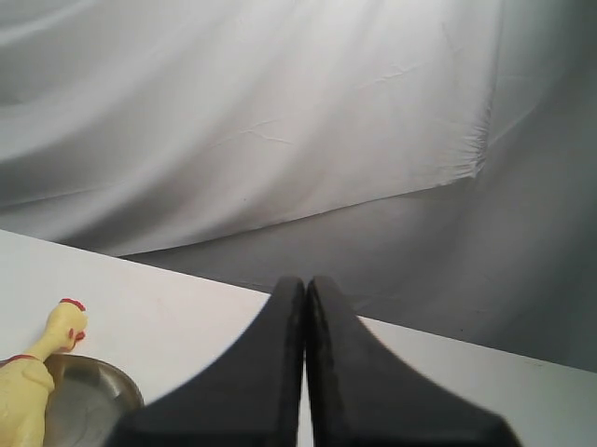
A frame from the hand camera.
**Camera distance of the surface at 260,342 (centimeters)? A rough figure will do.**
The camera is 8 cm from the surface at 260,342.

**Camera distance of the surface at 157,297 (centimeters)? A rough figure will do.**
The camera is 77 cm from the surface at 157,297.

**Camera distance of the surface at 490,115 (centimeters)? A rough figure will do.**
The camera is 89 cm from the surface at 490,115.

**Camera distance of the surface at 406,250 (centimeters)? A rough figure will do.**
The camera is 102 cm from the surface at 406,250.

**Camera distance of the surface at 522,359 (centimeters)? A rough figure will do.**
The camera is 70 cm from the surface at 522,359.

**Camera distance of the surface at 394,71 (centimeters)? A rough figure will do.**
The camera is 91 cm from the surface at 394,71.

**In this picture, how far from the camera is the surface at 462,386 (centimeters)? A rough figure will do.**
The surface at 462,386 sits about 63 cm away.

